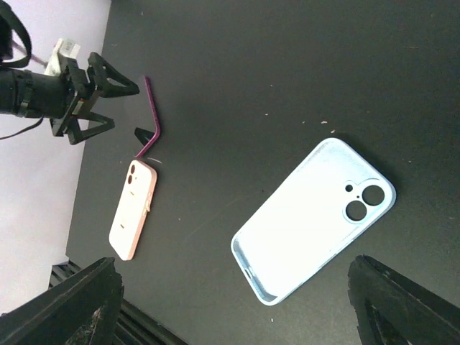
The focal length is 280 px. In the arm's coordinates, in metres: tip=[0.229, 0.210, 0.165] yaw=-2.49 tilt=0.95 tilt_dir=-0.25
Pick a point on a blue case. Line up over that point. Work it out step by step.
Blue case: at (316, 216)
Where the gripper would land: (373, 255)
Offset right in the picture ≈ -0.042 m
Offset up in the picture ≈ 0.031 m
Picture right, in the arm's axes = (cos(yaw), sin(yaw)) = (cos(-2.49), sin(-2.49)) = (-0.795, -0.606)
Picture up, in the arm's axes = (-sin(yaw), cos(yaw)) = (0.606, -0.795)
Move = offset right × picture right + offset up × picture up = -0.042 × (-0.795, -0.606) + 0.031 × (0.606, -0.795) = (0.052, 0.001) m
Target = tip + move = (0.229, 0.210) + (0.052, 0.001) = (0.281, 0.211) m
Distance to move = √(0.052² + 0.001²) = 0.052 m
Already lined up (within 0.02 m)? 0.052 ≥ 0.02, so no
